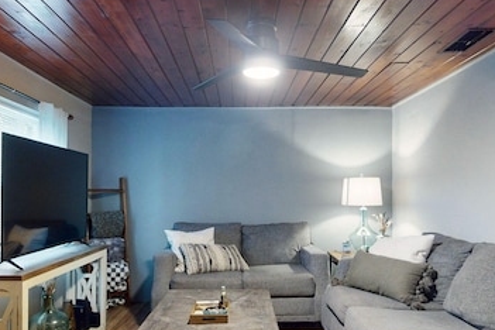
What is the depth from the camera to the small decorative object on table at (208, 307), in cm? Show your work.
Edges: (189, 317), (228, 317)
Physical size parallel to the image plane ≈ 22.9 cm
Size in pixels = 228 - 189 = 39 px
Focal length ≈ 400 px
Distance = focal length × physical size / size in pixels = 400 × 22.9 / 39 = 234.9 cm
